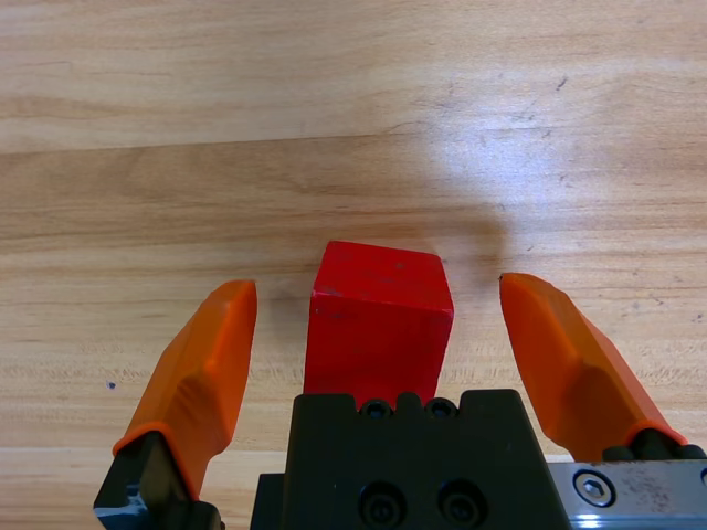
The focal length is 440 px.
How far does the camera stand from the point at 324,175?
0.482 feet

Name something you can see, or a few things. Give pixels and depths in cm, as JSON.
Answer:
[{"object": "red cube", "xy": [378, 320], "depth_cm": 11.5}, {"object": "wooden table", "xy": [333, 99], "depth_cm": 13.7}]

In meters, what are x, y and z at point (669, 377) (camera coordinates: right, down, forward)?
(0.126, 0.043, 0.170)

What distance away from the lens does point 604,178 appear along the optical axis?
0.141 meters

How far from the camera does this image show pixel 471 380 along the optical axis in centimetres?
17.7

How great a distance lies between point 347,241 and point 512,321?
2.42 inches

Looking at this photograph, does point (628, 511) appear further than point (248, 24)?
No

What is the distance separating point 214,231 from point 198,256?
1.3cm

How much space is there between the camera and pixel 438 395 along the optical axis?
0.181m

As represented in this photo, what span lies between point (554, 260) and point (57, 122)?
17.8cm

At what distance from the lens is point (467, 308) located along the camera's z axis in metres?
0.164

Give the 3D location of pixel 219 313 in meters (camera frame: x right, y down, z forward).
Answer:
(-0.034, 0.012, 0.112)

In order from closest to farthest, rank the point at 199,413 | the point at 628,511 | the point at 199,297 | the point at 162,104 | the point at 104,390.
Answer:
the point at 628,511 → the point at 199,413 → the point at 162,104 → the point at 199,297 → the point at 104,390

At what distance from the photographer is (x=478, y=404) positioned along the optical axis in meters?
0.079

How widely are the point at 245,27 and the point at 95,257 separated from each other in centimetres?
10.2

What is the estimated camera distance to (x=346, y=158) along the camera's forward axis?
0.144m

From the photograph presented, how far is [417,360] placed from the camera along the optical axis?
0.387 ft

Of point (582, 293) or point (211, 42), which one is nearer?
point (211, 42)
